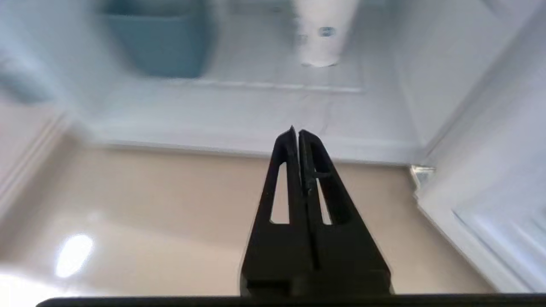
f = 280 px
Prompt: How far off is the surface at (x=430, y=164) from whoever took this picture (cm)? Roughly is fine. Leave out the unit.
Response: 24

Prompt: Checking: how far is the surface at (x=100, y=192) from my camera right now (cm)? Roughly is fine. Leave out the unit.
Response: 31

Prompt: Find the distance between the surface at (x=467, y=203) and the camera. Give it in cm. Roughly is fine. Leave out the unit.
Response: 20

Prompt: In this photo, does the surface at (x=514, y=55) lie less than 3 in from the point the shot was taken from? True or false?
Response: False.

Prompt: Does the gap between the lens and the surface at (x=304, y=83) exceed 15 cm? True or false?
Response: True.

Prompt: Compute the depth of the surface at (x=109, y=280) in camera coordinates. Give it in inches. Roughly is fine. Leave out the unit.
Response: 10

